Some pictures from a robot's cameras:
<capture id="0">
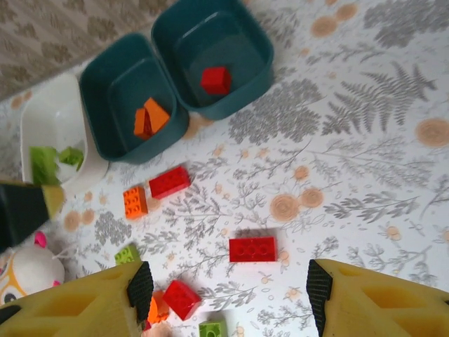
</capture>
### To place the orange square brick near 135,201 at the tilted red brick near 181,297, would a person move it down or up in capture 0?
down

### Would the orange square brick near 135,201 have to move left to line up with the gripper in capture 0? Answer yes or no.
No

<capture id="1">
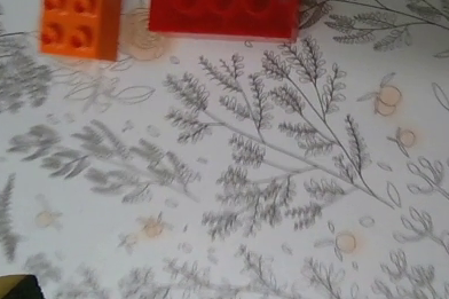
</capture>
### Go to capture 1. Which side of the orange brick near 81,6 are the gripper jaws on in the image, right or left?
right

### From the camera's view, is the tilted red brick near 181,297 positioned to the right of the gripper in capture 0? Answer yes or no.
No

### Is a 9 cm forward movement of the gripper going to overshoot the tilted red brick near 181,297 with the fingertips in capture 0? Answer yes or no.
No

